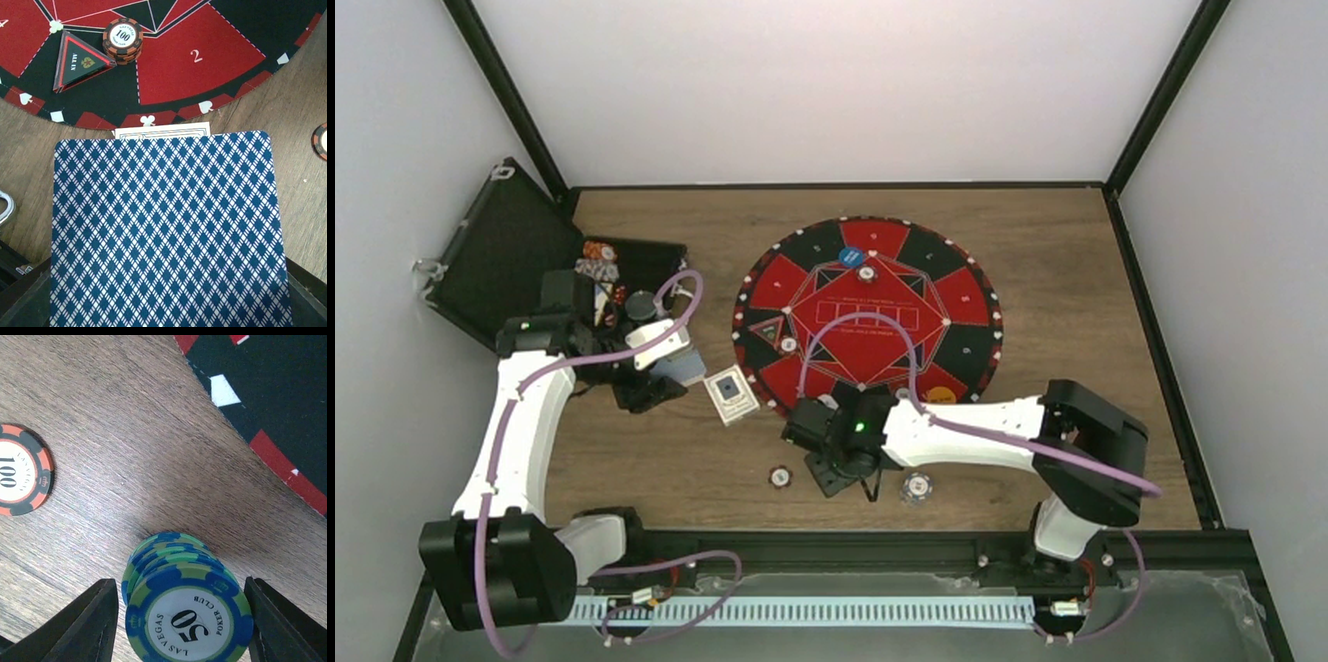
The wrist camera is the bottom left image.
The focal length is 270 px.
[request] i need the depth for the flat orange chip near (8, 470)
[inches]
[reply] around 4.6 in
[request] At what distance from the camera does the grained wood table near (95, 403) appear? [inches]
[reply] around 4.4 in
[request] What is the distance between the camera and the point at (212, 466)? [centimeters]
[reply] around 11.2 cm
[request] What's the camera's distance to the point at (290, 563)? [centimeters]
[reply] around 11.6 cm
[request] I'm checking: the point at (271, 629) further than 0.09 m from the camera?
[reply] no
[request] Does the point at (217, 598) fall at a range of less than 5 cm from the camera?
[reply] no
